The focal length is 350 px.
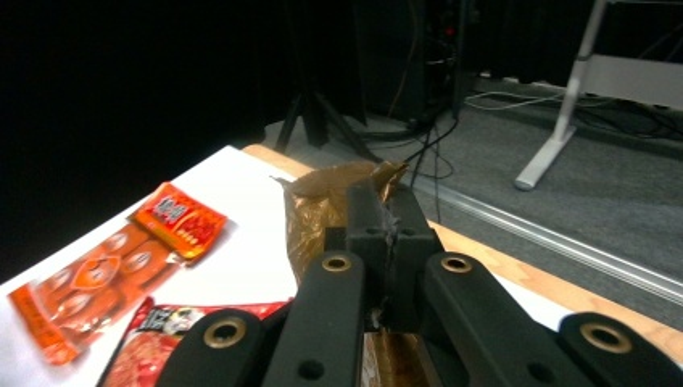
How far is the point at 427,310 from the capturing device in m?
0.07

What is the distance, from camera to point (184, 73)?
1252mm

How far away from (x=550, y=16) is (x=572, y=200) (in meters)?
0.98

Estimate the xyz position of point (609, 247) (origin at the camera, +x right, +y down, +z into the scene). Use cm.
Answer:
(87.5, 17.8, 113.0)

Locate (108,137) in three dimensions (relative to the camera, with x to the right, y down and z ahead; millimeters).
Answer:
(-748, -177, 1120)

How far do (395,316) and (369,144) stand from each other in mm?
1681

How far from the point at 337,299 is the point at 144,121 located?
1341mm

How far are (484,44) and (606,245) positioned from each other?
1.31m

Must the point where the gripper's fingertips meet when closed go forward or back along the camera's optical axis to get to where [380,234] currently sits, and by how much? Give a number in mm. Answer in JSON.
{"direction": "back", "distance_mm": 32}

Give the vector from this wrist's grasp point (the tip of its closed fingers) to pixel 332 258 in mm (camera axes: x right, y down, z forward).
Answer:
(-11, 8, -37)

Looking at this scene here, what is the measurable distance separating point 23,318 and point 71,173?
0.80 meters

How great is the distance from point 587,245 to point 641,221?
9.17 inches

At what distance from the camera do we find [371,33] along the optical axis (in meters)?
1.39

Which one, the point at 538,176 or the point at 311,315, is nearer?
the point at 311,315

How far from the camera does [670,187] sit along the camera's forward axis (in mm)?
1279

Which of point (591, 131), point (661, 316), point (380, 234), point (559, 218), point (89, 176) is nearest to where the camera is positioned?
point (380, 234)

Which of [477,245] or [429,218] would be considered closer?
[477,245]

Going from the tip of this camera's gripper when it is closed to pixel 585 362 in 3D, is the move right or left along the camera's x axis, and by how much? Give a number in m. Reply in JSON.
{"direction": "right", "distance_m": 0.028}

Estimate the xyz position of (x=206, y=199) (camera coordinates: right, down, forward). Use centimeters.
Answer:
(-22.4, 1.0, 58.5)

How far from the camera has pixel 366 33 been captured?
1392 mm

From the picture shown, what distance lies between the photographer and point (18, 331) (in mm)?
439

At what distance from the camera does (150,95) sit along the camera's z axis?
3.883 feet

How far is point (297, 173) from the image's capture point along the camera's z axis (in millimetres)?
610

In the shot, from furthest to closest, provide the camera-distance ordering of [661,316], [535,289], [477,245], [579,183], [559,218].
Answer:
1. [579,183]
2. [559,218]
3. [661,316]
4. [477,245]
5. [535,289]

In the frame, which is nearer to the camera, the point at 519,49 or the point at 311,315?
the point at 311,315

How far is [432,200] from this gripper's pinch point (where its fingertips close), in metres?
1.34

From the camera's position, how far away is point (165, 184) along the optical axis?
0.60 m
